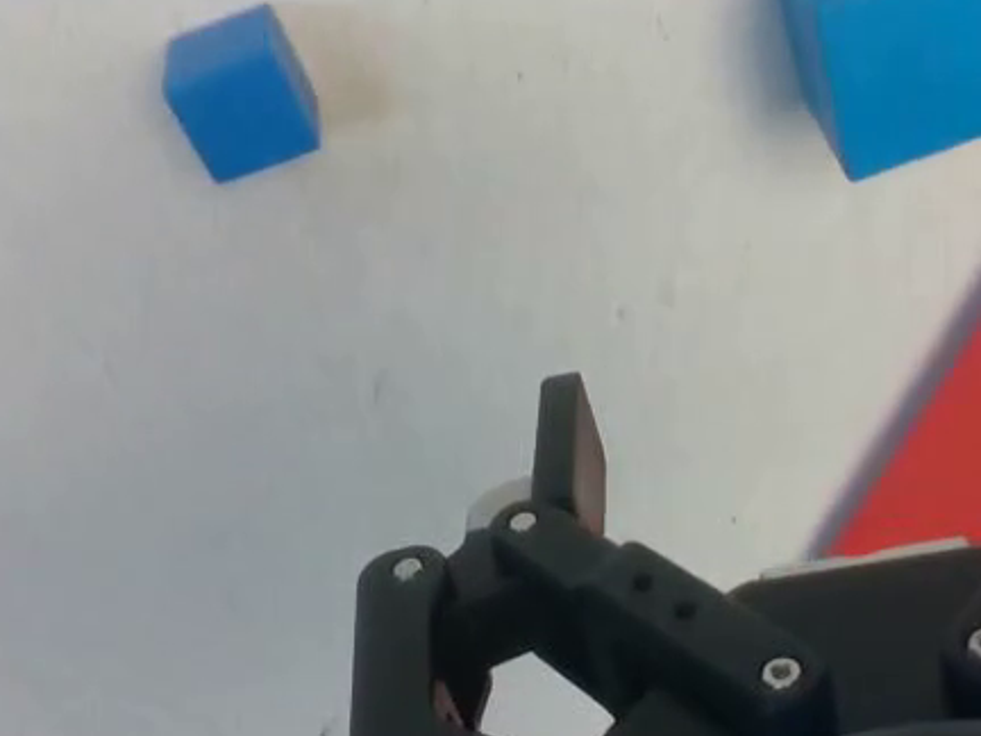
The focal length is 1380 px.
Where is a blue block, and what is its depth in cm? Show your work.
Location: (235, 82)
Opposite edges: (211, 22), (267, 164)
Apparent size = √((267 - 211)² + (164 - 22)²) = 153 px
Real size ≈ 3.9 cm
Depth = focal length · real size / apparent size = 1380 · 3.9 / 153 = 35.2 cm
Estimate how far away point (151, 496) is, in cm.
47.0
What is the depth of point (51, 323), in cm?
41.9
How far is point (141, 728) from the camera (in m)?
0.55
